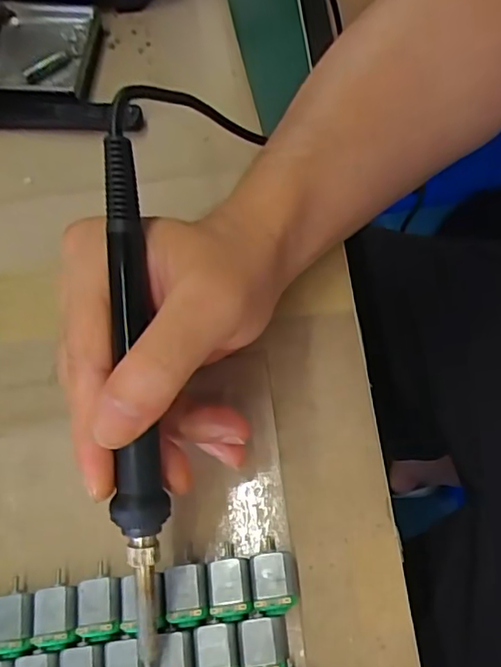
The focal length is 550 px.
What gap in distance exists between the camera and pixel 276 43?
0.43m

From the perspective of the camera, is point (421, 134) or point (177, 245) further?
point (421, 134)

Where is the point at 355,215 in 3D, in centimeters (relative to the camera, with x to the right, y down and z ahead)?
(5.6, -5.8, 29.1)

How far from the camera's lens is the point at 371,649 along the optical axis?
219 millimetres

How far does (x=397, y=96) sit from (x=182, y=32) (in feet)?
0.58

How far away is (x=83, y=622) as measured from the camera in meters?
0.23

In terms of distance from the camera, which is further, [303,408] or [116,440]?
[303,408]

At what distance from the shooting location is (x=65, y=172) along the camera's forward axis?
1.193 ft

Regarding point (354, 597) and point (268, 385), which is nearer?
point (354, 597)

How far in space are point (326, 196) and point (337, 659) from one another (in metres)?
0.21

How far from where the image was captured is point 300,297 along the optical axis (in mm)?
306

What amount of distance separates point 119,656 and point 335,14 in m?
0.45

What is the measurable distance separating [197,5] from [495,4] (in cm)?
19.1

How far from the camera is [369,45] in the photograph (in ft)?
0.95

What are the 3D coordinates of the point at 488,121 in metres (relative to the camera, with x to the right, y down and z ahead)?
(0.138, -0.118, 0.323)

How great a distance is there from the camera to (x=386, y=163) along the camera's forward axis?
0.944 ft

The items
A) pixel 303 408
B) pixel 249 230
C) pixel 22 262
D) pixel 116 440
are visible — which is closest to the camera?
pixel 116 440

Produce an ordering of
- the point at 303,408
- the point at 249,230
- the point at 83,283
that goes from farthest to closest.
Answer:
the point at 303,408, the point at 249,230, the point at 83,283

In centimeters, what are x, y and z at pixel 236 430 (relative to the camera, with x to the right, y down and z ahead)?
(-0.5, 4.3, 23.6)

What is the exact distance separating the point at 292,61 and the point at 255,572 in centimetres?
35.5

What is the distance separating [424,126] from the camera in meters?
0.30

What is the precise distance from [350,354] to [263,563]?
11.7cm

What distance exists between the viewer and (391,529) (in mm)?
241
